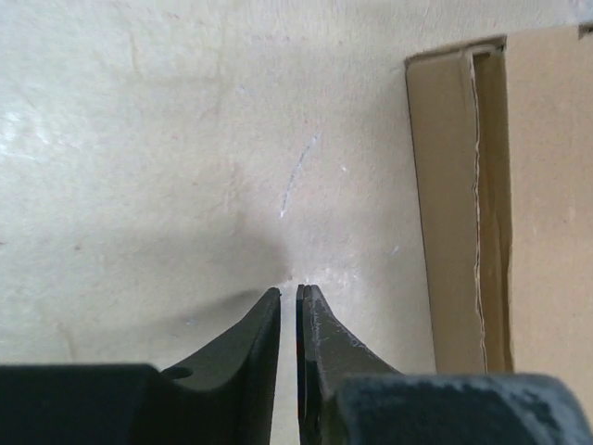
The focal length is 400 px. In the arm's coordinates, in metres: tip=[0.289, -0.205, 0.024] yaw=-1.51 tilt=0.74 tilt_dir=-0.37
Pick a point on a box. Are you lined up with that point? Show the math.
Box: pixel (545, 107)
Spot straight below the gripper: (281, 277)
Offset right in the picture ≈ 0.073 m
Offset up in the picture ≈ 0.066 m
Picture right, in the arm's axes = (cos(yaw), sin(yaw)) = (cos(-1.51), sin(-1.51)) = (0.061, -0.998)
Picture up, in the arm's axes = (-sin(yaw), cos(yaw)) = (0.998, 0.061)
Move = offset right * picture right + offset up * picture up = 0.073 * (0.061, -0.998) + 0.066 * (0.998, 0.061) = (0.070, -0.069) m
Goal = tip + move = (0.289, -0.205) + (0.070, -0.069) = (0.359, -0.274) m
Distance to move = sqrt(0.070^2 + (-0.069)^2) = 0.098 m
Lined up (within 0.02 m)? 0.098 >= 0.02, so no
